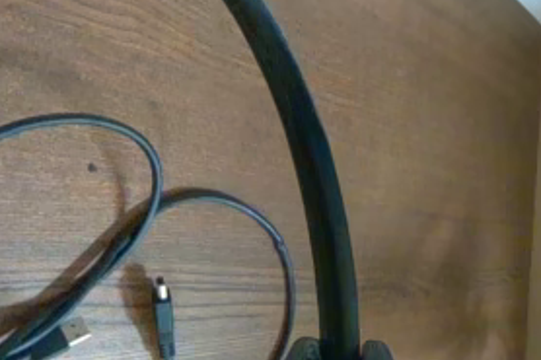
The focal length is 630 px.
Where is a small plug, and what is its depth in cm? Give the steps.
Pixel: (71, 333)
Endpoints: (29, 356), (84, 325)
Size in pixels = √((84 - 29)² + (356 - 325)²) = 63 px
Actual size ≈ 3.2 cm
Depth = focal length × actual size / size in pixels = 630 × 3.2 / 63 = 32.0 cm
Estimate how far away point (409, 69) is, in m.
0.666
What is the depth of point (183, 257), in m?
0.416
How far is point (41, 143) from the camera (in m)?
0.334
